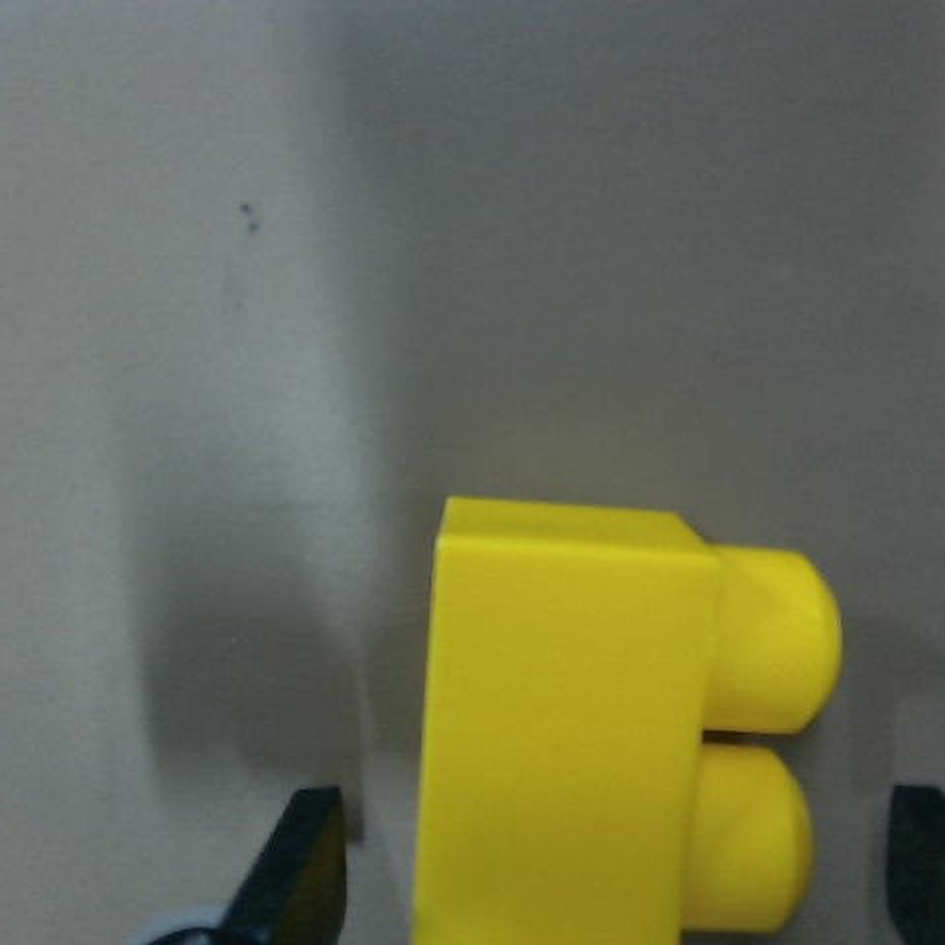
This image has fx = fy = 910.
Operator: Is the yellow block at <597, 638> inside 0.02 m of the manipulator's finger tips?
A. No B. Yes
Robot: A. No
